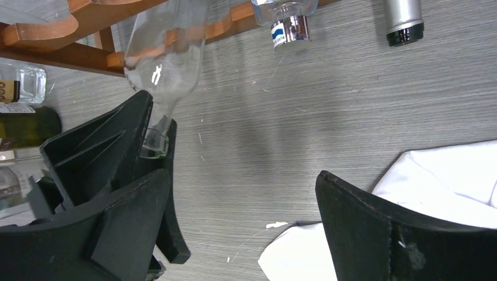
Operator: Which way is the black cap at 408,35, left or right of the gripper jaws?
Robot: I'd say right.
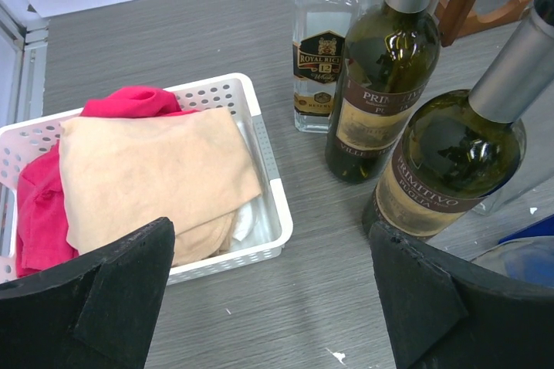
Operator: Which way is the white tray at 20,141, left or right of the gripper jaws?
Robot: I'd say left.
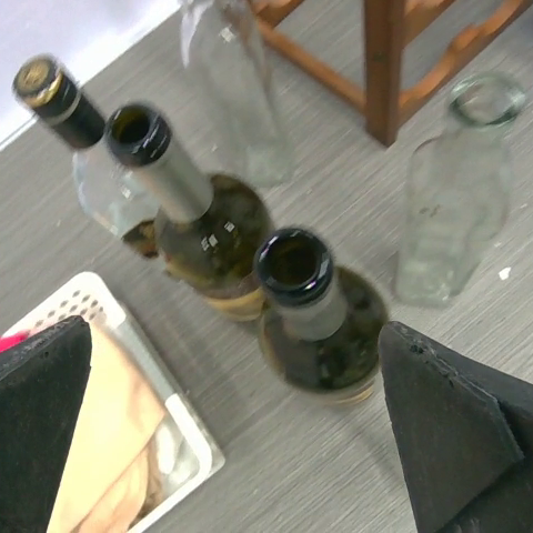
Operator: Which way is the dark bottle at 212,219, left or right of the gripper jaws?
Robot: I'd say left.
